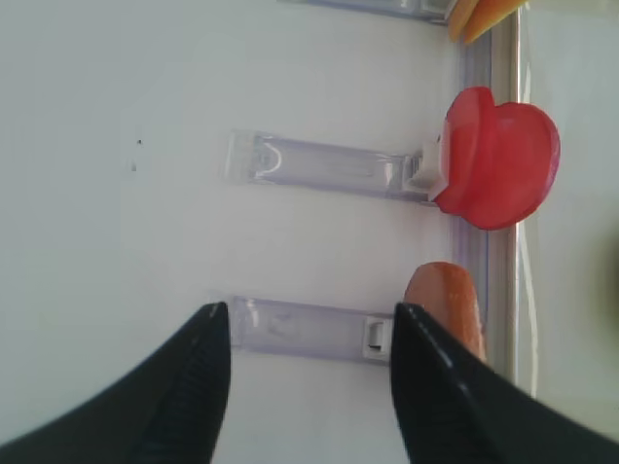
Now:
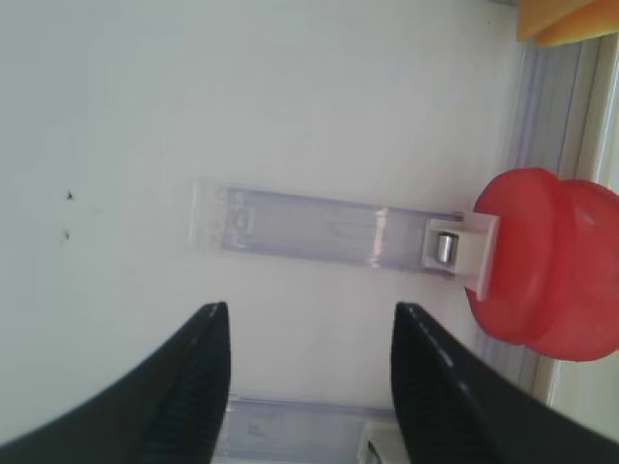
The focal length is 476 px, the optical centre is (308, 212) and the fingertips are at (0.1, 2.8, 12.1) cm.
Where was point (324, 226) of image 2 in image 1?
[327, 164]
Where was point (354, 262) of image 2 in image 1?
[351, 191]
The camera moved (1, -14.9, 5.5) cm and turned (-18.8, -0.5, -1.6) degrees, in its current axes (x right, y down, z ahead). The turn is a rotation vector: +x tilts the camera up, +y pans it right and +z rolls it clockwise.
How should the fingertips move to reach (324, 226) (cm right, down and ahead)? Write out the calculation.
In image 1: (327, 164)
Lens distortion: small
Corrected for the turn = (327, 164) rotated by (18.8, 0.5, 1.6) degrees = (337, -5)
Parallax in y = -5 - 226 = -231 px
Pixels from centre = -5 - 212 = -217 px
Depth = (focal length * move down - pixels from centre * move ahead) / parallax = (476 * (-14.9) - (-217) * 5.5) / (-231) = (-7092.4 - (-1193.5)) / (-231) = -5898.9 / (-231) = 25.5 cm
Right of the camera = (x - centre x) * depth / focal length = (324 - 308) * 25.5 / 476 = 0.9 cm
Down from the camera = (y - centre y) * depth / focal length = (226 - 212) * 25.5 / 476 = 0.8 cm
From the fingertips = (right, down, depth) - fingertips = (0.9, 0.8, 25.5) - (0.1, 2.8, 12.1) = (0.8, -2.0, 13.4) cm
Between the fingers? no
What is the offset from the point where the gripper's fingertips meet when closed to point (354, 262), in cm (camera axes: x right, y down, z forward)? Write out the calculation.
In image 1: (351, 191)
Lens distortion: small
Corrected for the turn = (351, 191) rotated by (18.8, 0.5, 1.6) degrees = (361, 28)
Parallax in y = 28 - 262 = -234 px
Pixels from centre = 28 - 212 = -184 px
Depth = (focal length * move down - pixels from centre * move ahead) / parallax = (476 * (-14.9) - (-184) * 5.5) / (-234) = (-7092.4 - (-1012)) / (-234) = -6080.4 / (-234) = 26.0 cm
Right of the camera = (x - centre x) * depth / focal length = (354 - 308) * 26.0 / 476 = 2.5 cm
Down from the camera = (y - centre y) * depth / focal length = (262 - 212) * 26.0 / 476 = 2.7 cm
From the fingertips = (right, down, depth) - fingertips = (2.5, 2.7, 26.0) - (0.1, 2.8, 12.1) = (2.4, -0.1, 13.9) cm
Between the fingers? no
